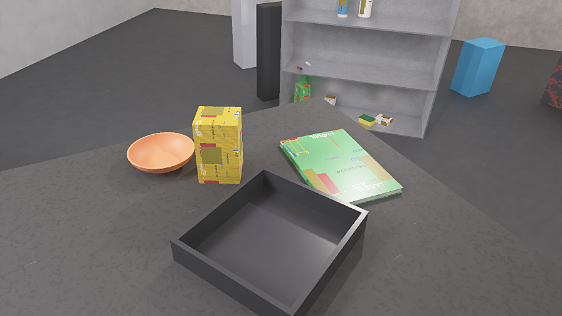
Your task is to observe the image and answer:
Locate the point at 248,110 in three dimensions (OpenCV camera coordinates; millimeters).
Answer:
(-210, -311, 2526)

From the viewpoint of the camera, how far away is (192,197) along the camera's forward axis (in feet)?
2.216

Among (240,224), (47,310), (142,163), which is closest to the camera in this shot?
(47,310)

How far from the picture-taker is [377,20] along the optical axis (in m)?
2.134

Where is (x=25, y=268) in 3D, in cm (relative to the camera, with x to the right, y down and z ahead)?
(-35.7, 15.4, 54.4)

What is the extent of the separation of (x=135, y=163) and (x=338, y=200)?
382 mm

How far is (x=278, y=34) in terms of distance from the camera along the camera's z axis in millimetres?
2411

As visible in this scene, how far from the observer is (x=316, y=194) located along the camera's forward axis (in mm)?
633

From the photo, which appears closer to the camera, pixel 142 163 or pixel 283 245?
pixel 283 245

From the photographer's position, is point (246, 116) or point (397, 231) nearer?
point (397, 231)

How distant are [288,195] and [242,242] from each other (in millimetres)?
127

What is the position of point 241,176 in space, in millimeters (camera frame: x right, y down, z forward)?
(-74, 35, 727)

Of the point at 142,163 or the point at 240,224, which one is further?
the point at 142,163

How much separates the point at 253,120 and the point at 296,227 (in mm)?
355

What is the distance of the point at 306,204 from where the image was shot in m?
0.658

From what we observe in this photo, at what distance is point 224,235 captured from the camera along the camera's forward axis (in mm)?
600

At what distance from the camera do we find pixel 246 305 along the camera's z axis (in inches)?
19.64

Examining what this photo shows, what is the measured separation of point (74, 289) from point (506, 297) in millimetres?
578

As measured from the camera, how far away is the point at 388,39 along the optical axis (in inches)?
90.11

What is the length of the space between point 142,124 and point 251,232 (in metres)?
1.931

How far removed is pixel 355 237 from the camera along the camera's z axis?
58.0 cm

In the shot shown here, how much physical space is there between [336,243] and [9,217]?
0.522 m

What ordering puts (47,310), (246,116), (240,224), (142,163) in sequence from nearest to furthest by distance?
(47,310) < (240,224) < (142,163) < (246,116)
